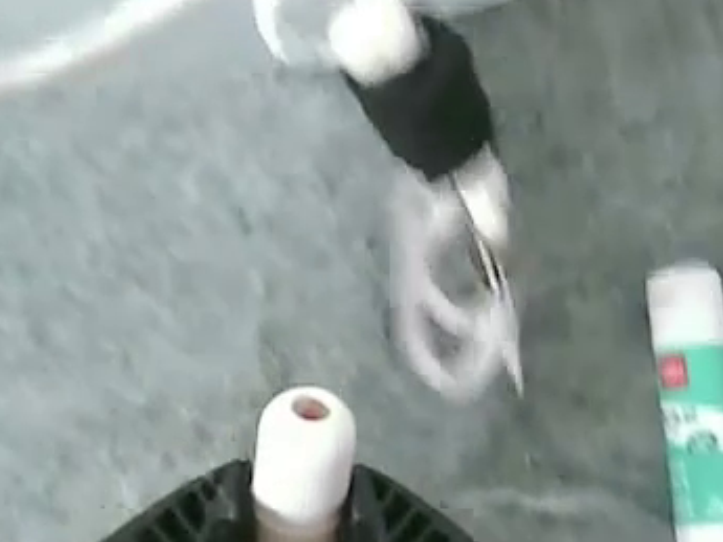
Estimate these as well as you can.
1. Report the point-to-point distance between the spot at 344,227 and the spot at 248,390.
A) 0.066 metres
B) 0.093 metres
A
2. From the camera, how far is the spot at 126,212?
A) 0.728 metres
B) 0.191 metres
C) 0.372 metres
C
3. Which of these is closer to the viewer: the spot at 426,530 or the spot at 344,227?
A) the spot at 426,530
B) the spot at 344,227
A
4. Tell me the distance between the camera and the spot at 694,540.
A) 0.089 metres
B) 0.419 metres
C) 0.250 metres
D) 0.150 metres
C
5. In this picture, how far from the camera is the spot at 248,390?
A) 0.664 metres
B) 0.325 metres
B
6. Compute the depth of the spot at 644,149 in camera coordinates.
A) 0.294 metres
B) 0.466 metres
A
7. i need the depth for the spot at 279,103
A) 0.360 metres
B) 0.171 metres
A
